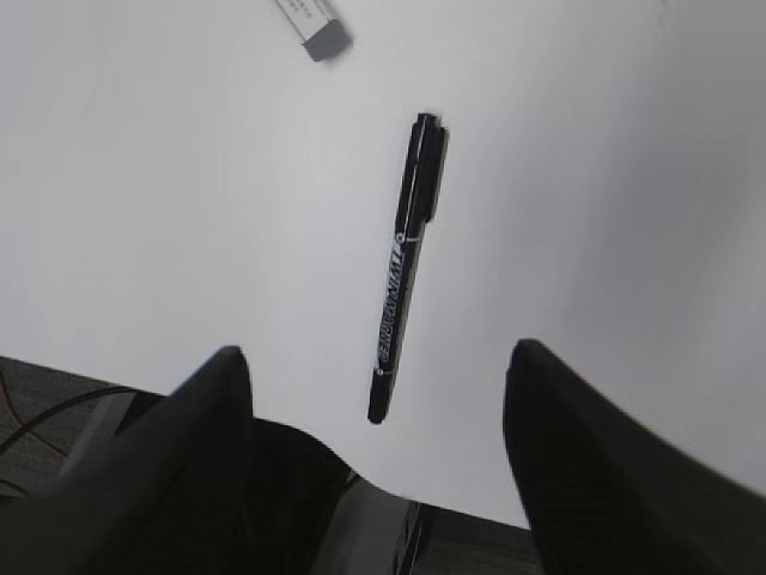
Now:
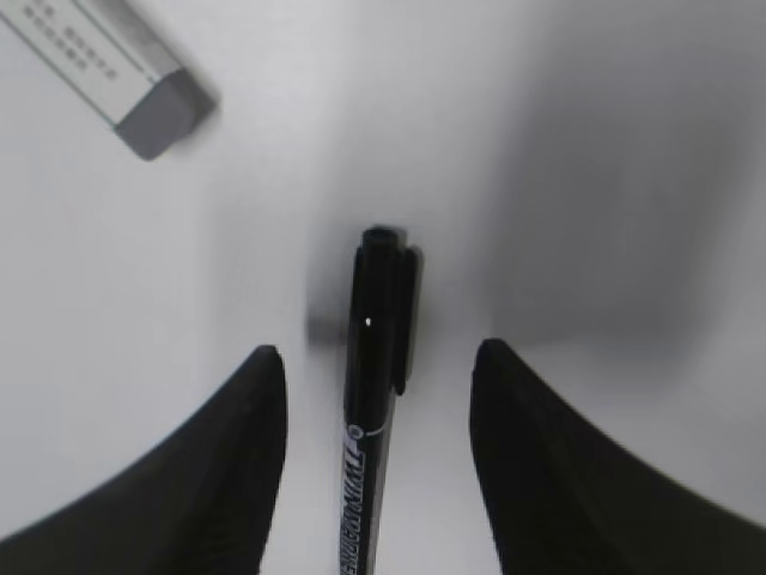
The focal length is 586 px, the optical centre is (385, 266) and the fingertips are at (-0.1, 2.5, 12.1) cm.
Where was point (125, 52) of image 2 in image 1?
[317, 4]
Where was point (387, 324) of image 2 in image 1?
[424, 171]
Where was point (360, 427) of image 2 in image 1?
[403, 234]
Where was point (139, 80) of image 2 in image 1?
[321, 19]
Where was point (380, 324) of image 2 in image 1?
[421, 167]
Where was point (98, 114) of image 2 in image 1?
[298, 34]
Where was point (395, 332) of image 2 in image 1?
[429, 176]
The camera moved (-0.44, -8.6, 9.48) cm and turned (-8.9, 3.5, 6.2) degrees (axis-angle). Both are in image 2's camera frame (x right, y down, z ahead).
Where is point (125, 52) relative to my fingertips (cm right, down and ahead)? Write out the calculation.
Match in image 1: (317, 4)
Lens distortion: small
Corrected for the turn = (317, 4) rotated by (8.9, -3.5, -6.2) degrees = (237, -106)
Parallax in y = -106 - 52 = -158 px
Pixels from centre = -106 - 266 = -372 px
Depth = (focal length * move down - pixels from centre * move ahead) / parallax = (586 * (-8.6) - (-372) * 9.48) / (-158) = (-5039.6 - (-3526.56)) / (-158) = -1513.04 / (-158) = 9.6 cm
Right of the camera = (x - centre x) * depth / focal length = (125 - 385) * 9.6 / 586 = -4.3 cm
Down from the camera = (y - centre y) * depth / focal length = (52 - 266) * 9.6 / 586 = -3.5 cm
Offset = (right, down, depth) - fingertips = (-4.3, -3.5, 9.6) - (-0.1, 2.5, 12.1) = (-4.2, -6.0, -2.5) cm
Is that point where the fingertips would close? no
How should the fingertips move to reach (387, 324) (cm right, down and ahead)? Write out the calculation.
Match in image 1: (424, 171)
Lens distortion: small
Corrected for the turn = (424, 171) rotated by (8.9, -3.5, -6.2) degrees = (373, 73)
Parallax in y = 73 - 324 = -251 px
Pixels from centre = 73 - 266 = -193 px
Depth = (focal length * move down - pixels from centre * move ahead) / parallax = (586 * (-8.6) - (-193) * 9.48) / (-251) = (-5039.6 - (-1829.64)) / (-251) = -3209.96 / (-251) = 12.8 cm
Right of the camera = (x - centre x) * depth / focal length = (387 - 385) * 12.8 / 586 = 0.0 cm
Down from the camera = (y - centre y) * depth / focal length = (324 - 266) * 12.8 / 586 = 1.3 cm
Offset = (right, down, depth) - fingertips = (0.0, 1.3, 12.8) - (-0.1, 2.5, 12.1) = (0.1, -1.2, 0.7) cm
Is that point where the fingertips would close? maybe
